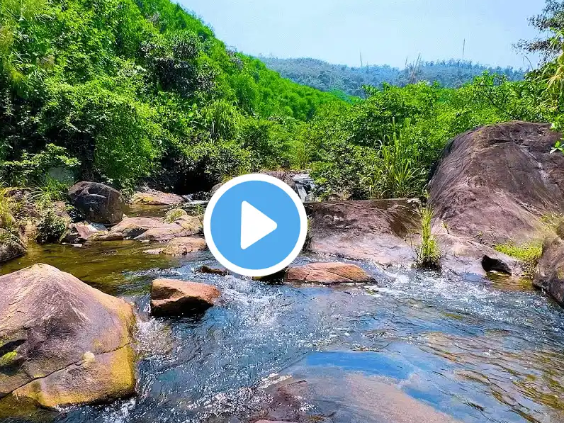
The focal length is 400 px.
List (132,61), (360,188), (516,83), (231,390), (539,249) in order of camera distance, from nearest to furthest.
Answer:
1. (231,390)
2. (539,249)
3. (360,188)
4. (516,83)
5. (132,61)

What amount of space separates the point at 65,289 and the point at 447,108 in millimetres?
14851

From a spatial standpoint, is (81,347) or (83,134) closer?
(81,347)

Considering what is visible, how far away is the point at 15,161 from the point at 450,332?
12.2 meters

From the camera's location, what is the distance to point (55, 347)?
10.4 ft

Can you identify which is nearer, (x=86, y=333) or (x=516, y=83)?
(x=86, y=333)

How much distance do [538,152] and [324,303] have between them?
22.9 feet

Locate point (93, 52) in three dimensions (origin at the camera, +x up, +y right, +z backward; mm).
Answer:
(7076, -8472, -17361)

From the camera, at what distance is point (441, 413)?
2842 mm

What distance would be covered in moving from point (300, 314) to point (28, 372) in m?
2.94

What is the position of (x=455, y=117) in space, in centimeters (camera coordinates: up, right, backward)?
(279, 517, -1238)

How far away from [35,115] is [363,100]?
39.0ft

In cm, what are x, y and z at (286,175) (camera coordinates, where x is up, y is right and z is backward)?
(165, 15, -1839)

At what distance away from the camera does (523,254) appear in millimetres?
7354

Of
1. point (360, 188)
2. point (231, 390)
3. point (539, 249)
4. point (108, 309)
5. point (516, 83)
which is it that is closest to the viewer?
point (231, 390)

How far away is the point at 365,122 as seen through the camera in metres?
14.3

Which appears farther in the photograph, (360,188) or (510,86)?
(510,86)

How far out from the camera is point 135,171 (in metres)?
15.5

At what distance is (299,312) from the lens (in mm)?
4989

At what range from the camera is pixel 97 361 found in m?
3.17

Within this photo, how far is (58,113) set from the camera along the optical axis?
12707 mm

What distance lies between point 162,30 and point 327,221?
41.9 m

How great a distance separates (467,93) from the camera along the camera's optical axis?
1465 cm
